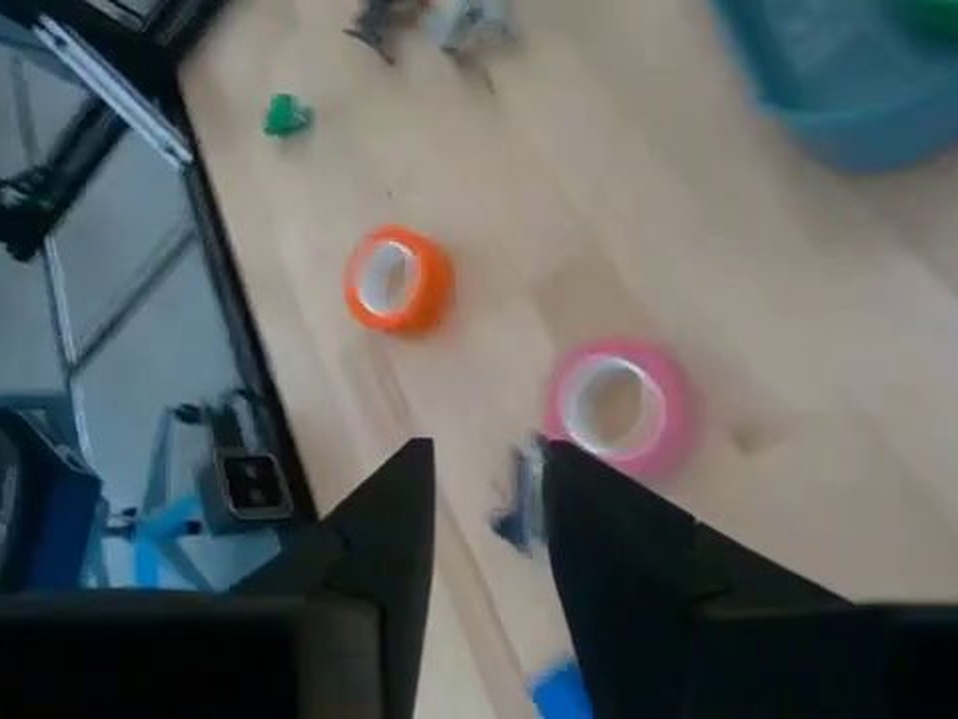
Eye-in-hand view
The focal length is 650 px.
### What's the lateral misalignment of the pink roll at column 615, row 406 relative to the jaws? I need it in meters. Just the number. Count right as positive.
0.075

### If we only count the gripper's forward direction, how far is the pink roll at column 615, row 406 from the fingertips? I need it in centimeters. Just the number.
18.3

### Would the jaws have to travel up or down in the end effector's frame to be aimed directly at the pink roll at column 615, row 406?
down

